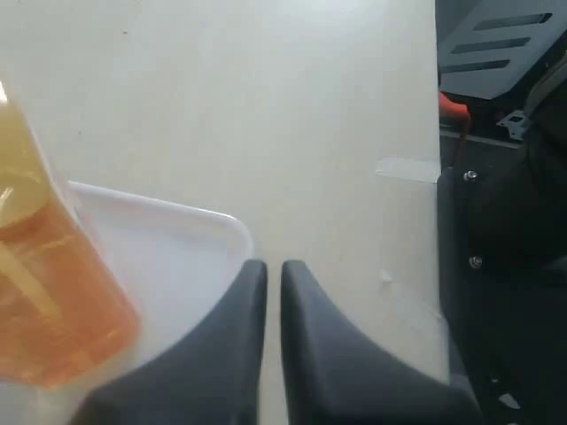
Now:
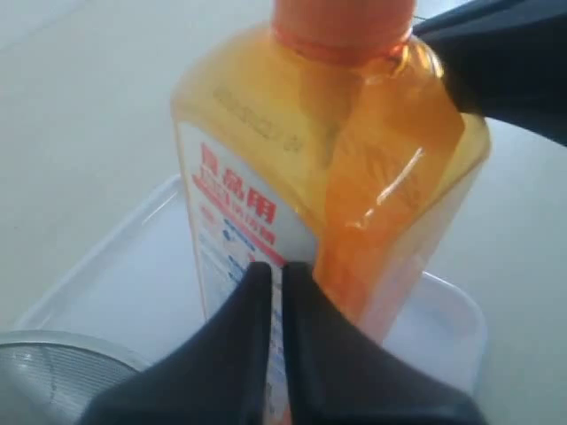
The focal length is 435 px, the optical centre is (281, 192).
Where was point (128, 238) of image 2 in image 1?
out of view
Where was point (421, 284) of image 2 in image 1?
[206, 224]
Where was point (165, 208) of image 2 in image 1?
out of view
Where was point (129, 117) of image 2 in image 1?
out of view
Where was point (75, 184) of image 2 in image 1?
out of view
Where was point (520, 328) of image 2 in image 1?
[290, 237]
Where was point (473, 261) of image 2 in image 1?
[250, 188]
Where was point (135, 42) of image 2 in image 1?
out of view
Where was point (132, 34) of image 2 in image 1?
out of view
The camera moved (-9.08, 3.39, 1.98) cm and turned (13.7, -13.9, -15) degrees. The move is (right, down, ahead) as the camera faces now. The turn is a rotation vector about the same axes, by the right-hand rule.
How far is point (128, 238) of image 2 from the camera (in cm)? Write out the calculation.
Match in image 1: out of view, so can't triangulate
Estimated depth ≈ 33.5 cm
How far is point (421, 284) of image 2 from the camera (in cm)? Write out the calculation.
Match in image 1: (206, 224)
Lens distortion: small
With the camera's turn undone = (206, 224) rotated by (-13.7, 13.9, 15) degrees = (291, 323)
Disparity in x = 291 − 421 = -130 px
Pixels from centre = 291 − 281 = 10 px
Depth = (focal length × move right − pixels from centre × move ahead) / disparity = (435 × (-9.08) − 10 × 1.98) / (-130) = (-3949.8 − 19.8) / (-130) = -3969.6 / (-130) = 30.5 cm
